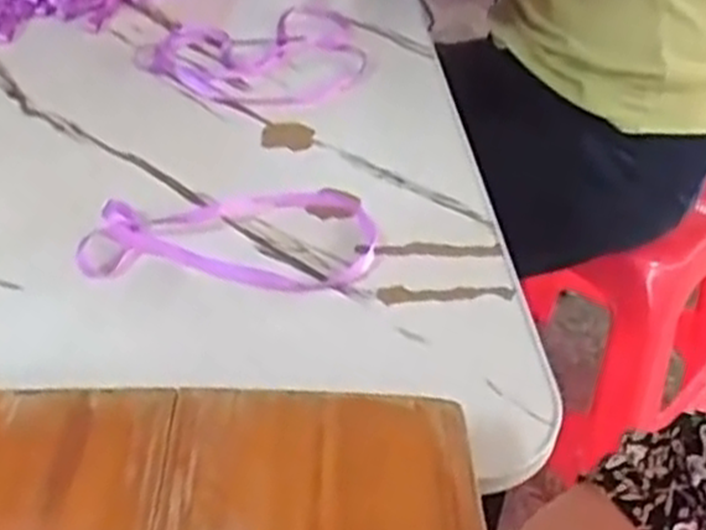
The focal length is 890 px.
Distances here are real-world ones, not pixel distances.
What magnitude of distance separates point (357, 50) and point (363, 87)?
0.10 m

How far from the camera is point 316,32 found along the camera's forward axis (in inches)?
34.72

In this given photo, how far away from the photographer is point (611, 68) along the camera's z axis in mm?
948

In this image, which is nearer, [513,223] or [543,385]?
[543,385]

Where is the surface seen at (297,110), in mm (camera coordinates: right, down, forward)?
(-48, -134, 774)

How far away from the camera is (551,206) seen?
1034mm

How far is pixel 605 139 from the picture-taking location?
3.177 ft

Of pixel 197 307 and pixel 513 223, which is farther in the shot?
pixel 513 223

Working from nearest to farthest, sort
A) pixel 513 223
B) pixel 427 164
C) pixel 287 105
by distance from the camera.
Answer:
1. pixel 427 164
2. pixel 287 105
3. pixel 513 223

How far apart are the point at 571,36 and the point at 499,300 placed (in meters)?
0.48

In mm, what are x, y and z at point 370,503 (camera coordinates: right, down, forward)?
(8, 106, 399)

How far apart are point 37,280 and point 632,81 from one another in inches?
25.75

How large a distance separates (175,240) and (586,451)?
827mm

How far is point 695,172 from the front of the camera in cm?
99.6

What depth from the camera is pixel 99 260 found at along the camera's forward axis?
0.58 metres

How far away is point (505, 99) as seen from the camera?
1.02 meters

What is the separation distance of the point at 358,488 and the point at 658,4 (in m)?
0.74

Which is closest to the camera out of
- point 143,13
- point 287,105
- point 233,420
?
point 233,420

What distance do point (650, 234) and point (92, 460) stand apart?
808 mm

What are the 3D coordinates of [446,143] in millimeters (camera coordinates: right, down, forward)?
(76, -99, 719)

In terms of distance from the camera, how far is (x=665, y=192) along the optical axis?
3.286 ft

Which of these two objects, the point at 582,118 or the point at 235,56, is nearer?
the point at 235,56

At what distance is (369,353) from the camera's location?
0.55m
